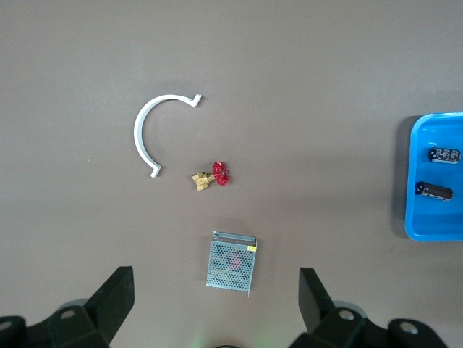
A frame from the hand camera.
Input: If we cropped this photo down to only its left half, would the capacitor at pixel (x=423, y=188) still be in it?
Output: No.
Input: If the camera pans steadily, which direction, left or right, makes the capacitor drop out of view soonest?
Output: Left.
